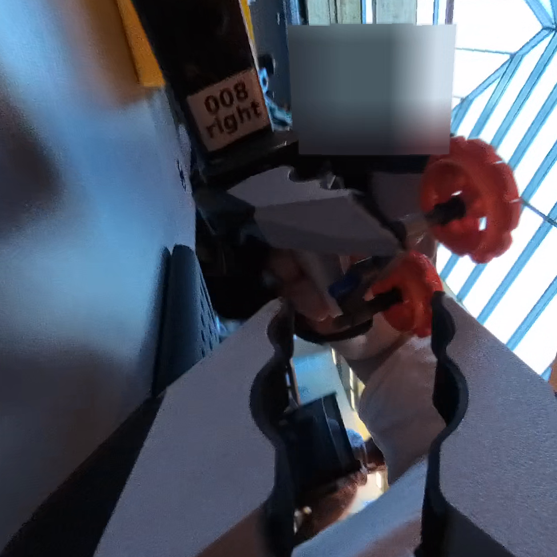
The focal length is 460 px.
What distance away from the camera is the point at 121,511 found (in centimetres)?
7.2

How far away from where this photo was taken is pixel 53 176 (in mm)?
205

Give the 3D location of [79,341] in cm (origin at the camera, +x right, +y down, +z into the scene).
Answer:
(-7.0, 2.6, 18.8)

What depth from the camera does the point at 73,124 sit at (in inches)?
9.73

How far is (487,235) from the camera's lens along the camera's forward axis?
131 millimetres

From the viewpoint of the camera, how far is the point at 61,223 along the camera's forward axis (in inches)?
7.88

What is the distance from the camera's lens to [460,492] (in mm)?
65

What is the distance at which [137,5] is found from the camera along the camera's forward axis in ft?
0.75

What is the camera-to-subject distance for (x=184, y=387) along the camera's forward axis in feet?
0.33

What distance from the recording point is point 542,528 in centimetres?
5.7
